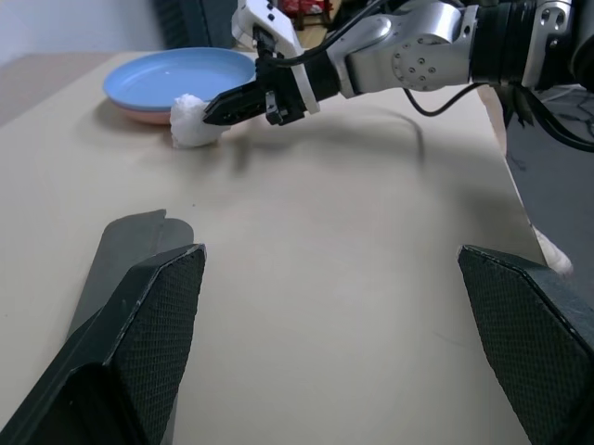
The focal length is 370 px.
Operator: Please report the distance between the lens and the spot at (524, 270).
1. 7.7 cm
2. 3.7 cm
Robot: 1
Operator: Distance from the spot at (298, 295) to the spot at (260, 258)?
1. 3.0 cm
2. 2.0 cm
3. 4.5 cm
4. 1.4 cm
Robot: 3
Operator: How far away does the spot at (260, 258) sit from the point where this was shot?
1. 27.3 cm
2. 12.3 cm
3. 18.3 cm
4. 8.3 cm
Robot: 1
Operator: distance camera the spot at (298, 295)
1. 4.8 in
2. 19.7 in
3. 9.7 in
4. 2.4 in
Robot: 3
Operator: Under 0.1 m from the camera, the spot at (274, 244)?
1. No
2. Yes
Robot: 1
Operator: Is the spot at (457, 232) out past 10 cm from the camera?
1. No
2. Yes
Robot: 2
